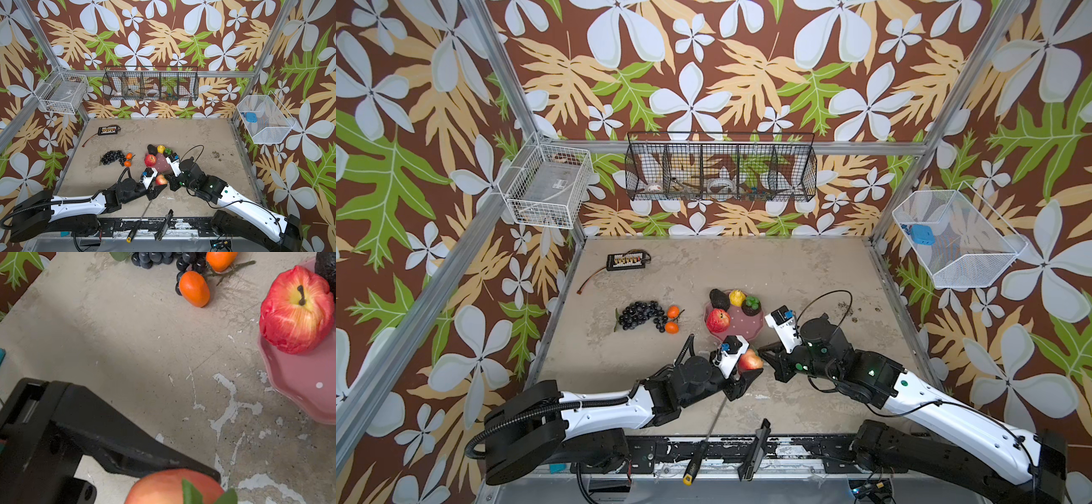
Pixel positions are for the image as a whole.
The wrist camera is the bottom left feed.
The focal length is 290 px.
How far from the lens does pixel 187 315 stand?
0.40m

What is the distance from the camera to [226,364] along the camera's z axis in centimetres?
33.8

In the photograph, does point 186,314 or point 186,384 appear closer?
point 186,384

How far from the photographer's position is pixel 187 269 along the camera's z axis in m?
0.41

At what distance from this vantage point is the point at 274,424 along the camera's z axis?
28.5 centimetres

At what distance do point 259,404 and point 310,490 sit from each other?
3.67 inches

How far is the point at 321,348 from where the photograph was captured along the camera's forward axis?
11.09 inches

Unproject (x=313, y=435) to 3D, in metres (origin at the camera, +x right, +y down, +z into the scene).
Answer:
(0.140, 0.052, 0.262)

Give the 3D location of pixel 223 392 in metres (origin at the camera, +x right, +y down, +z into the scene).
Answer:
(0.065, 0.016, 0.326)

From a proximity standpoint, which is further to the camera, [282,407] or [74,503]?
[282,407]

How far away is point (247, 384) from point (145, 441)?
0.684 ft

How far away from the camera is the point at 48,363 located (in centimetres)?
49.5

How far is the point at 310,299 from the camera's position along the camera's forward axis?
0.24m

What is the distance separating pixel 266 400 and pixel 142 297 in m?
0.25

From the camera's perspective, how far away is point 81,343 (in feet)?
1.57

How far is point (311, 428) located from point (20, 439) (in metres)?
0.24

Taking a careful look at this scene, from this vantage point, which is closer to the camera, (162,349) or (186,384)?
(186,384)

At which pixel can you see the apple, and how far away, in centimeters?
(297, 311), 23.9 centimeters
